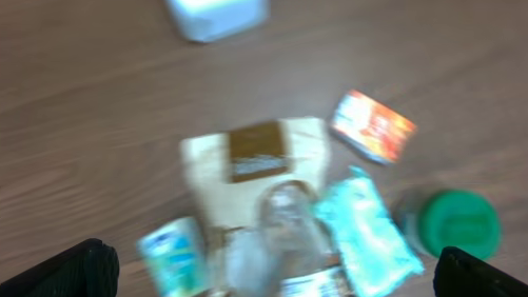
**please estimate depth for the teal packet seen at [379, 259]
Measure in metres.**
0.347 m

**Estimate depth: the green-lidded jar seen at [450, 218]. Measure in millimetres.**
298 mm

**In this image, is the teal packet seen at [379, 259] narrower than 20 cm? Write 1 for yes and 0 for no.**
1

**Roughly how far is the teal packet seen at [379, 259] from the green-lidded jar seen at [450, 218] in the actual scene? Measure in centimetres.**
8.6 cm

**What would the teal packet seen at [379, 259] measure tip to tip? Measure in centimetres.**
11.8 cm

